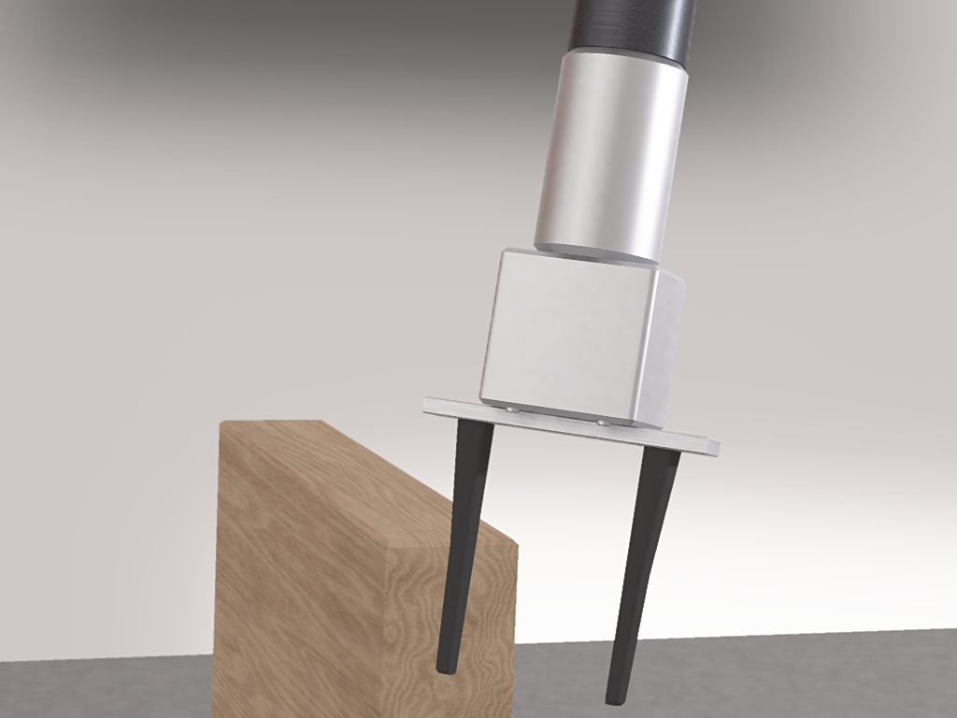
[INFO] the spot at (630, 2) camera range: 35 inches
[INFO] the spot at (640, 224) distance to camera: 35 inches
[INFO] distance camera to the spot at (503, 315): 35 inches
